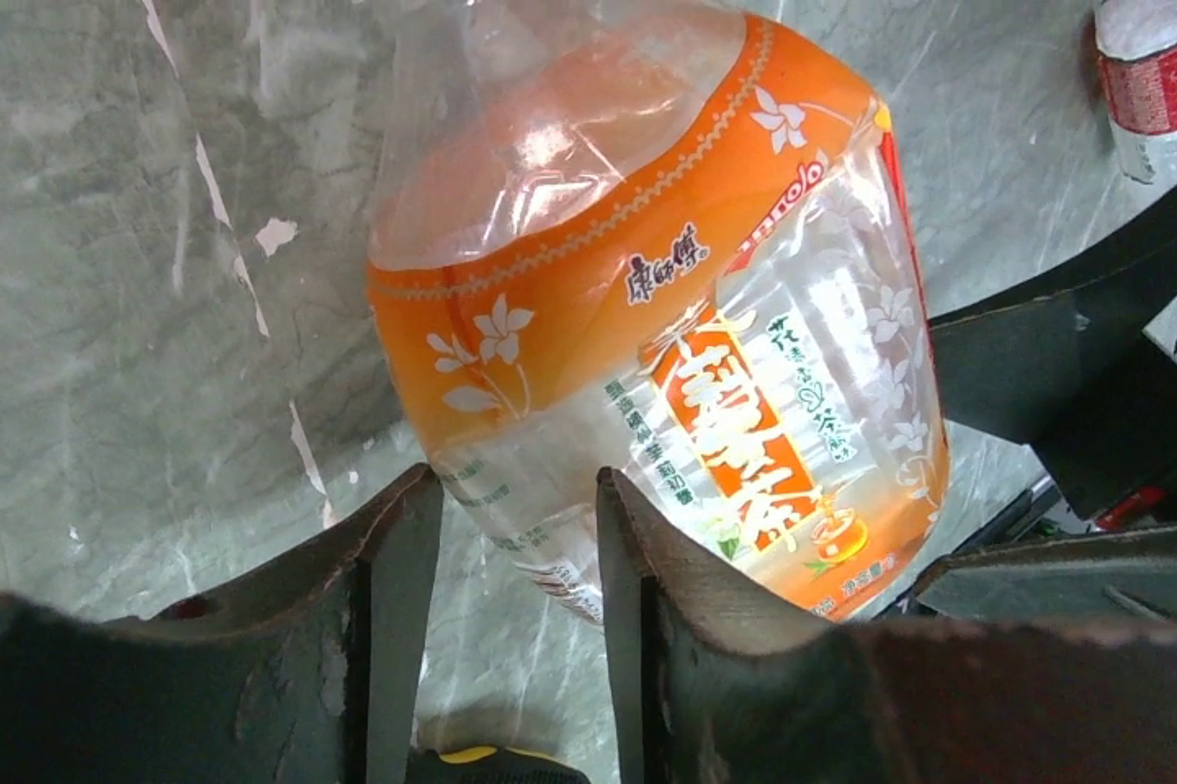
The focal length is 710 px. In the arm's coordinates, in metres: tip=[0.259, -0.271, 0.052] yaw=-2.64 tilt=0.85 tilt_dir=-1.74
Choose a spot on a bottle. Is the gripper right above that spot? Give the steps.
Bottle: pixel (641, 294)
Going straight down, the gripper lands at: (517, 479)
Error right in the image ≈ 0.008 m
Error up in the image ≈ 0.041 m
Image right, in the arm's axes = (cos(yaw), sin(yaw)) = (cos(-2.64), sin(-2.64)) = (-0.877, -0.481)
Image up, in the arm's axes = (-sin(yaw), cos(yaw)) = (0.481, -0.877)
Move = error right · image right + error up · image up = 0.008 · (-0.877, -0.481) + 0.041 · (0.481, -0.877) = (0.013, -0.040) m
New position = tip + move = (0.259, -0.271) + (0.013, -0.040) = (0.272, -0.311) m
Distance to move = √(0.013² + (-0.040)²) = 0.042 m
Lined up (within 0.02 m)? 0.042 ≥ 0.02, so no
